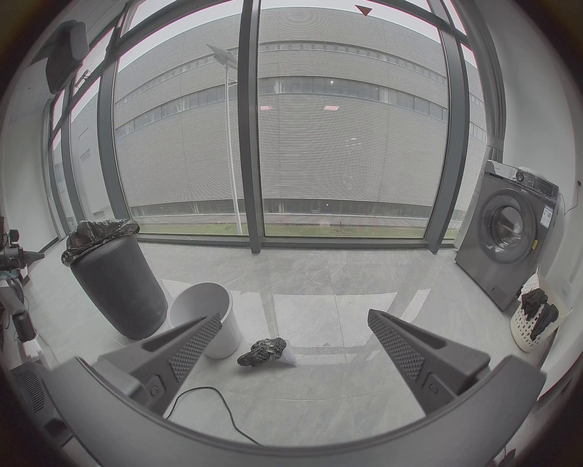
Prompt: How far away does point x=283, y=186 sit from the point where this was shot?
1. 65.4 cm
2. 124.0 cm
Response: 1

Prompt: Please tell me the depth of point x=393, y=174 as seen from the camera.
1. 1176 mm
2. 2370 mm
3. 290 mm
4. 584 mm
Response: 4

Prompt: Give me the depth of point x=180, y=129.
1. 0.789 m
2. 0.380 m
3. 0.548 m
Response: 3

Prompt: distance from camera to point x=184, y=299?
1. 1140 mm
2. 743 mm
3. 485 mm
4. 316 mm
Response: 4

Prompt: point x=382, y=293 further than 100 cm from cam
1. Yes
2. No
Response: 2

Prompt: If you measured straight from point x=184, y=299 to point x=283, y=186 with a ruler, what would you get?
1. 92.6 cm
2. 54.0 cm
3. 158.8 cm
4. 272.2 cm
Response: 2

